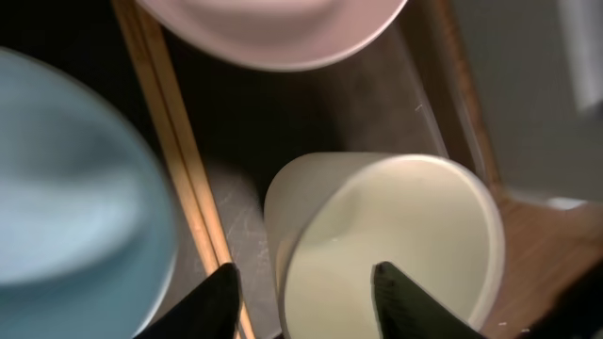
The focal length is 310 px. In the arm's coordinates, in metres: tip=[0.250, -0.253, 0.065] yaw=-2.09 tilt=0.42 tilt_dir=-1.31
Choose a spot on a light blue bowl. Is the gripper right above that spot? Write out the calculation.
Light blue bowl: at (66, 179)
Where the gripper would land: (263, 215)
Offset right in the picture: about -0.086 m
Offset up in the picture: about 0.022 m
Picture right, in the arm's axes = (cos(yaw), sin(yaw)) = (cos(-2.09), sin(-2.09)) = (-0.496, -0.868)
Picture up, in the arm's axes = (-sin(yaw), cos(yaw)) = (0.868, -0.496)
Move = offset right * picture right + offset up * picture up = -0.086 * (-0.496, -0.868) + 0.022 * (0.868, -0.496) = (0.062, 0.064) m
Target = tip + move = (0.250, -0.253) + (0.062, 0.064) = (0.312, -0.189) m
Distance to move = sqrt(0.062^2 + 0.064^2) = 0.089 m
Lined up (within 0.02 m)? 0.089 >= 0.02, so no
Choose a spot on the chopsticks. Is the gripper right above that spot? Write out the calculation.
Chopsticks: at (180, 160)
Where the gripper would land: (263, 215)
Offset right in the picture: about -0.038 m
Offset up in the picture: about 0.029 m
Picture right, in the arm's axes = (cos(yaw), sin(yaw)) = (cos(-2.09), sin(-2.09)) = (-0.496, -0.868)
Picture up, in the arm's axes = (-sin(yaw), cos(yaw)) = (0.868, -0.496)
Move = offset right * picture right + offset up * picture up = -0.038 * (-0.496, -0.868) + 0.029 * (0.868, -0.496) = (0.044, 0.019) m
Target = tip + move = (0.250, -0.253) + (0.044, 0.019) = (0.294, -0.234) m
Distance to move = sqrt(0.044^2 + 0.019^2) = 0.048 m
Lined up (within 0.02 m)? 0.048 >= 0.02, so no
